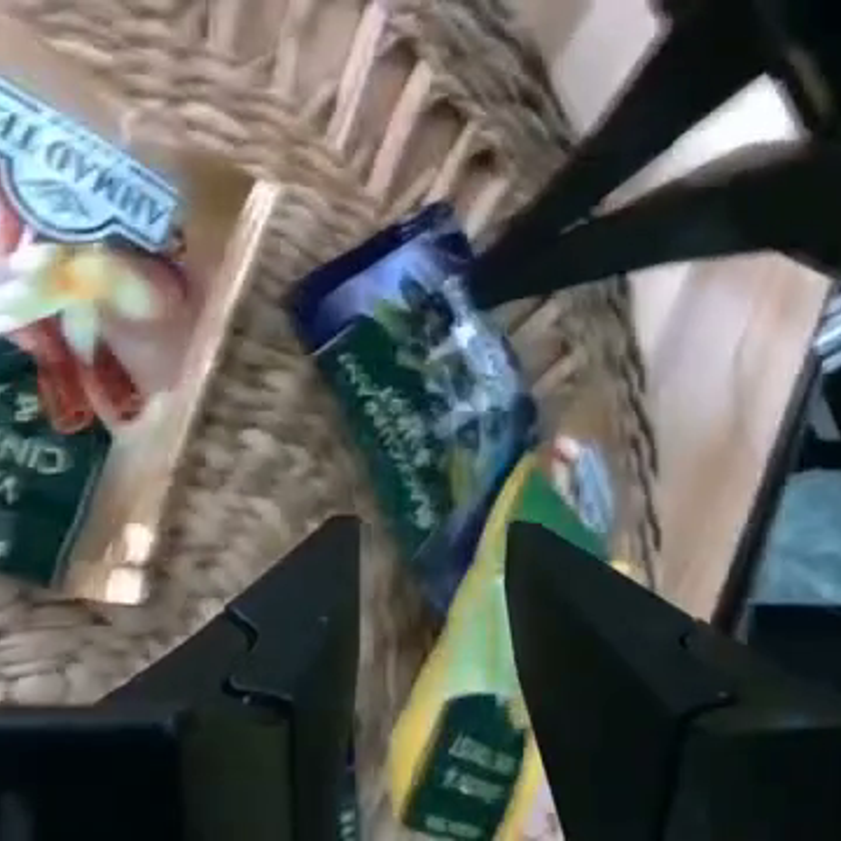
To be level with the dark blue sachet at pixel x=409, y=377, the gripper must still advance 4.9cm.
